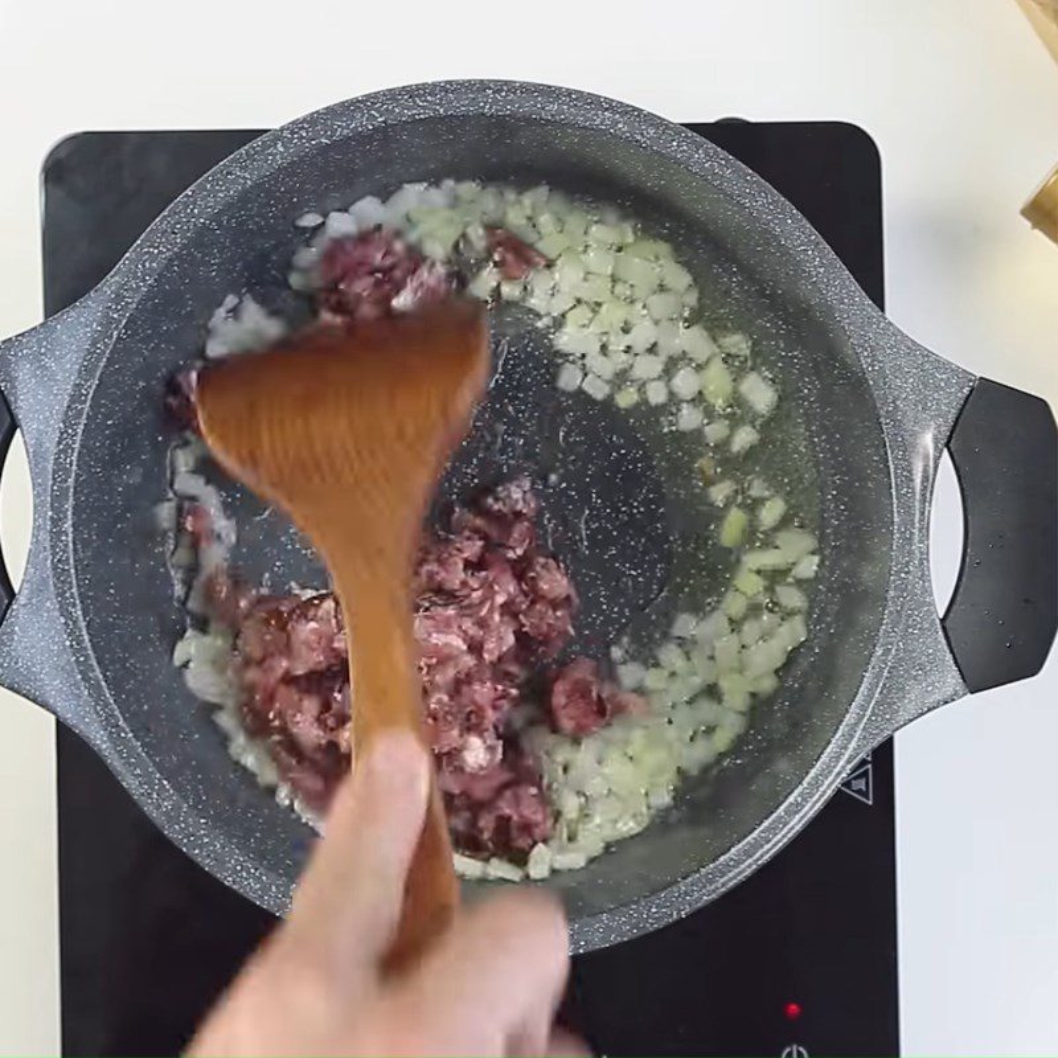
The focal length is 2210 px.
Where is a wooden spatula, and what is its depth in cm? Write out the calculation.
Location: (361, 503)
Endpoints: (340, 328), (419, 947)
Size in pixels = √((419 − 340)² + (947 − 328)²) = 624 px
True size ≈ 18.5 cm
Distance = focal length × true size / size in pixels = 2210 × 18.5 / 624 = 65.5 cm
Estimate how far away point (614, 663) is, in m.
0.754
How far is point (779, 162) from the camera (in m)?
0.727
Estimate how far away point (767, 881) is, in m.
0.728
